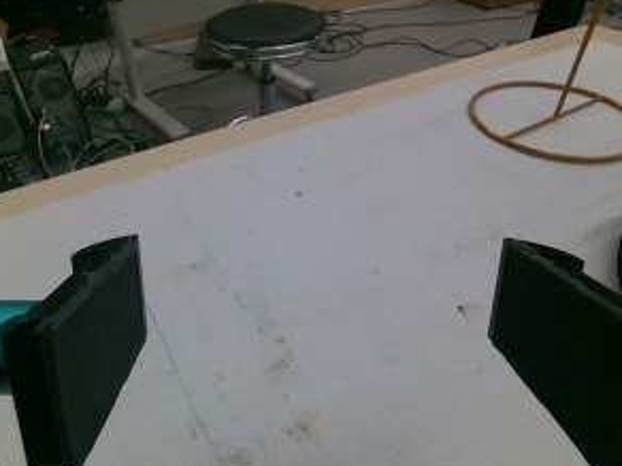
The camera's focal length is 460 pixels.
depth of pixel (265, 273) - 12.5 in
closer to viewer pixel (320, 143) vs pixel (58, 88) - Pixel (320, 143)
camera range to pixel (569, 26) - 47.9 in
d(pixel (58, 88), pixel (320, 143)) - 52.0 in
